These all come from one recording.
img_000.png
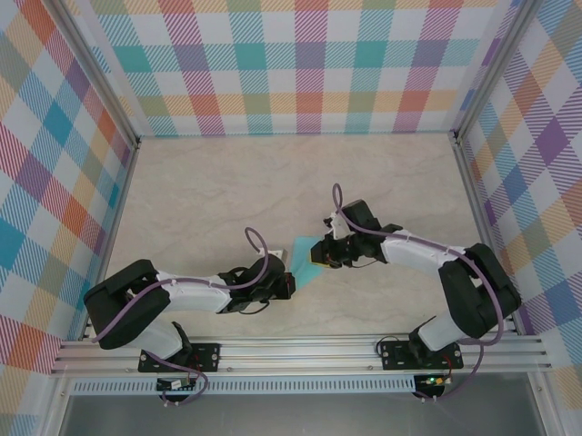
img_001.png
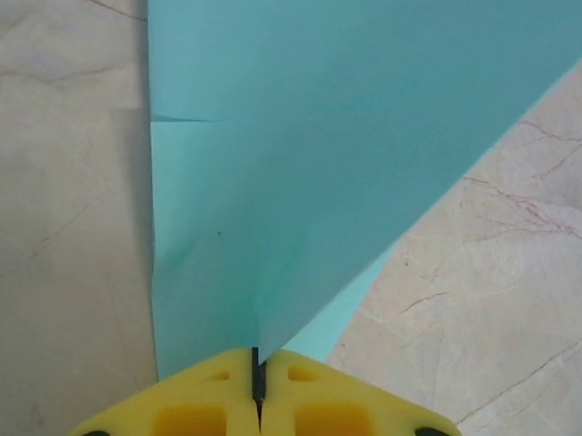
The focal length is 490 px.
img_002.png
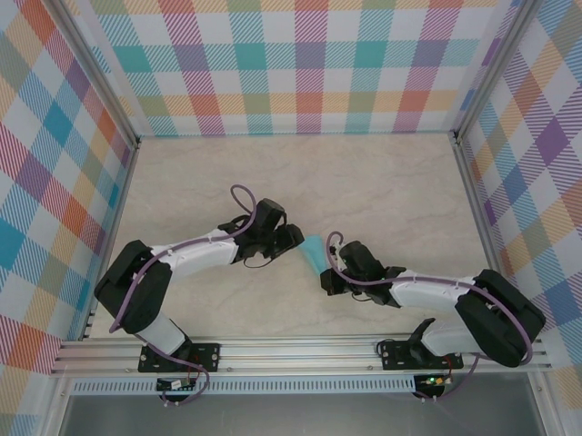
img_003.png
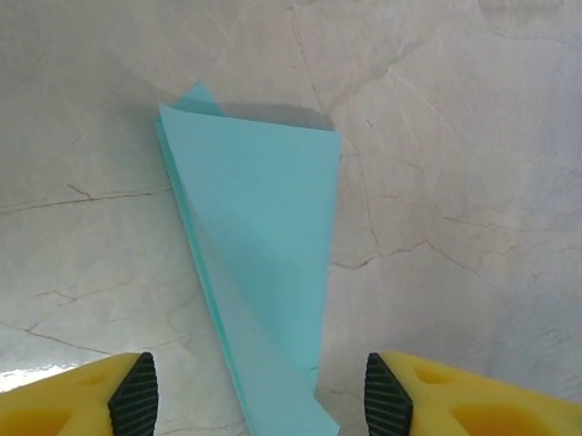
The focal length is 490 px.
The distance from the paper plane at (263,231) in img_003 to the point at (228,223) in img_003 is 17 millimeters.
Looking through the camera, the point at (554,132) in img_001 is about 179 millimeters away.
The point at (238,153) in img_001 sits 104 millimeters from the camera.
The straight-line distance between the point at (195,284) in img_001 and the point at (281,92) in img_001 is 47 millimeters.
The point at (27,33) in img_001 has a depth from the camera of 80 millimeters.
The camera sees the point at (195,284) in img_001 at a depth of 98 millimeters.
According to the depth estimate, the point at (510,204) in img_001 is 162 millimeters from the camera.
